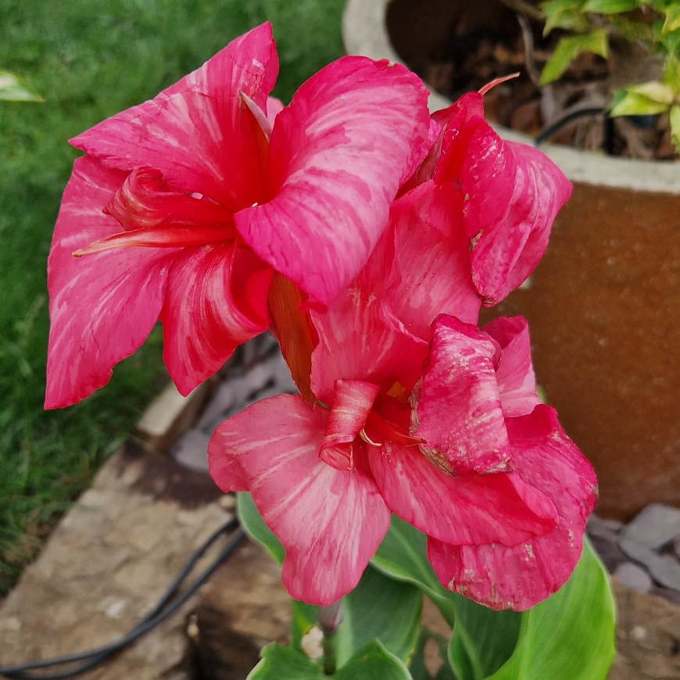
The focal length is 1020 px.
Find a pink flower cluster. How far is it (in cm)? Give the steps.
Position in the image: (338, 313)
Edge pixels: (151, 102), (565, 579)
Apparent size = sqrt((565 - 151)**2 + (579 - 102)**2) = 632 px
Real size ~ 18.2 cm
Depth = focal length * real size / apparent size = 1020 * 18.2 / 632 = 29.4 cm
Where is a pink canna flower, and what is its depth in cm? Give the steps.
Position in the image: (409, 428)
Edge pixels: (399, 200), (446, 585)
Apparent size = sqrt((446 - 399)**2 + (585 - 200)**2) = 388 px
Real size ~ 11.2 cm
Depth = focal length * real size / apparent size = 1020 * 11.2 / 388 = 29.4 cm
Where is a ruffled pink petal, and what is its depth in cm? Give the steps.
Position in the image: (336, 171)
Edge pixels: (289, 277), (385, 61)
Apparent size = sqrt((385 - 289)**2 + (277 - 61)**2) = 236 px
Real size ~ 6.3 cm
Depth = focal length * real size / apparent size = 1020 * 6.3 / 236 = 27.2 cm
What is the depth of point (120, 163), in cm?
29.9
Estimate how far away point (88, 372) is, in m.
0.293
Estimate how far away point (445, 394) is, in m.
0.281
